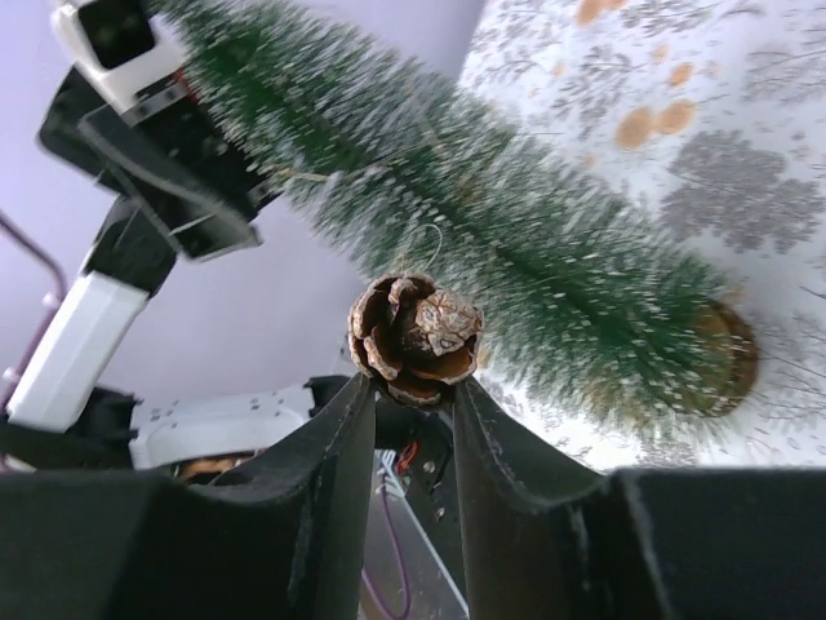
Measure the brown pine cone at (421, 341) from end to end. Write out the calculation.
True size ≈ 3.4 cm
Endpoints: (364, 293), (465, 378)
Apparent size = sqrt((465 - 364)^2 + (378 - 293)^2) = 132 px
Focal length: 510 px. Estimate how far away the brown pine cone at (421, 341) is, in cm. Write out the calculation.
Depth = focal length * true size / apparent size = 510 * 3.4 / 132 = 13.1 cm
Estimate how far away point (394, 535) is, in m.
0.673
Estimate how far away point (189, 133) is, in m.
0.310
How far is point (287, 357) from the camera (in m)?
0.921
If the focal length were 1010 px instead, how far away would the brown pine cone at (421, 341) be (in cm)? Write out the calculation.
Depth = focal length * true size / apparent size = 1010 * 3.4 / 132 = 26.0 cm
